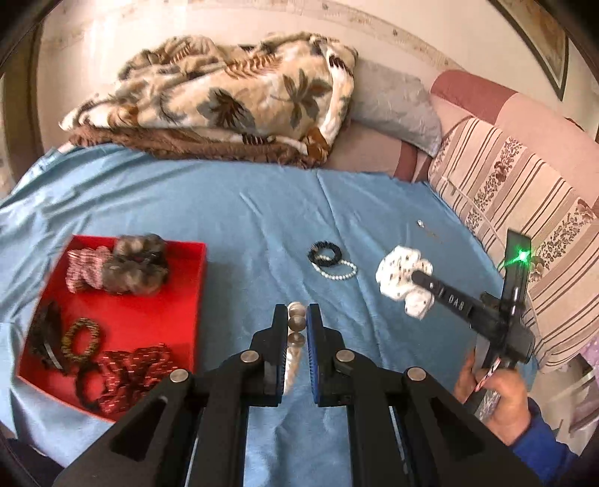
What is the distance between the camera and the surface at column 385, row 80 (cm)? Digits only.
56.0

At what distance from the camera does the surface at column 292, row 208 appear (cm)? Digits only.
44.2

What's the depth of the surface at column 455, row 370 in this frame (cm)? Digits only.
25.4

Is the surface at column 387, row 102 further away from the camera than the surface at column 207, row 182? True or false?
True.

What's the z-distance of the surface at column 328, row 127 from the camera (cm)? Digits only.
52.3

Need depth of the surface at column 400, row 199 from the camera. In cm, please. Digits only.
58.5

